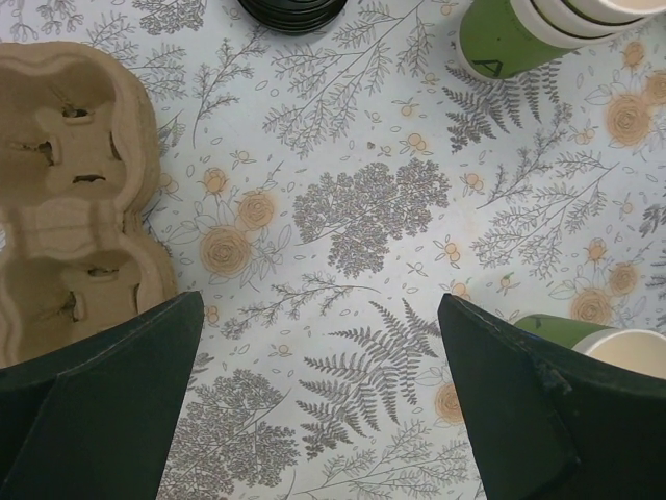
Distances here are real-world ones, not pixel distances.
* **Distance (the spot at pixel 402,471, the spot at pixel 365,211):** 9 in
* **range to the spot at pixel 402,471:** 14 in
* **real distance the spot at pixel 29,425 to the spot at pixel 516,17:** 12 in
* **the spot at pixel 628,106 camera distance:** 14 in
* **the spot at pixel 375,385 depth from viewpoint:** 14 in
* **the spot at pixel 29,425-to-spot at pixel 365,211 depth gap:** 11 in
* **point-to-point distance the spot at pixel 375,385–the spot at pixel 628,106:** 13 in
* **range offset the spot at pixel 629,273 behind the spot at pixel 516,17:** 5 in
